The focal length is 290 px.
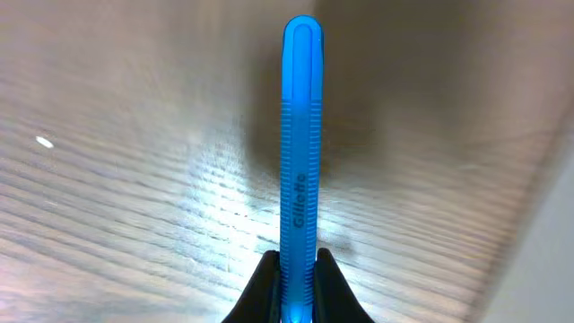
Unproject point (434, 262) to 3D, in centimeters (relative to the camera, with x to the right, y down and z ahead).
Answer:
(6.4, 4.4, 12.7)

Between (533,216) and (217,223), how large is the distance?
0.433 ft

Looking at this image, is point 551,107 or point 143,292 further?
point 143,292

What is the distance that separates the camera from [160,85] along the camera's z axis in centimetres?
11.3

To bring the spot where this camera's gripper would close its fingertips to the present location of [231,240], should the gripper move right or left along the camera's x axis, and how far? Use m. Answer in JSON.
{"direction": "left", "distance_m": 0.024}

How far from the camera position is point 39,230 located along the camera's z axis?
0.132 metres

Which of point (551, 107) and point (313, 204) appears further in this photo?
point (551, 107)

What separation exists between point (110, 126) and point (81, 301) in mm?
90

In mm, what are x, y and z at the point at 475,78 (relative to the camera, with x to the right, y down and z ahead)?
(70, -31, 108)

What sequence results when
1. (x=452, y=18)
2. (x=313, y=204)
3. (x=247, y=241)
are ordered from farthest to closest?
1. (x=247, y=241)
2. (x=452, y=18)
3. (x=313, y=204)

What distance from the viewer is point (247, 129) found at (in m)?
0.116

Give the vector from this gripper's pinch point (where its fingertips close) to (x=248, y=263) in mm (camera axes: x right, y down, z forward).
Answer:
(-17, 12, 36)

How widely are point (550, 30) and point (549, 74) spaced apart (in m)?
0.015

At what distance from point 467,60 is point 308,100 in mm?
75

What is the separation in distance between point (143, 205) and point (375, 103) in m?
0.106

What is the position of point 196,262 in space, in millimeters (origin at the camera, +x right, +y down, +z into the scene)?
(-42, 46, 132)

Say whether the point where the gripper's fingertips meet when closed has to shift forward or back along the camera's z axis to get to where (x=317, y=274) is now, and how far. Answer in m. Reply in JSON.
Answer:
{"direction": "back", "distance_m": 0.023}

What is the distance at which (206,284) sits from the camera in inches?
5.32

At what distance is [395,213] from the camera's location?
0.122m

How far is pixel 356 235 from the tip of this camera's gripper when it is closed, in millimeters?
43

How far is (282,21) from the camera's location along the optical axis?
4.16 inches

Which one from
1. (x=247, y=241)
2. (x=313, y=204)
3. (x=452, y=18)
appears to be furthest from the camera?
(x=247, y=241)

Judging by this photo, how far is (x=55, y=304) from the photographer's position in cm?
14.2

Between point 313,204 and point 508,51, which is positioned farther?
point 508,51

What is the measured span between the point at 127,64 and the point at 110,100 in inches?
0.65

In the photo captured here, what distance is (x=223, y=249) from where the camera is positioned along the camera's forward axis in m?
0.130

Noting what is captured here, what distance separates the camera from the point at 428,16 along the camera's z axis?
10.3cm
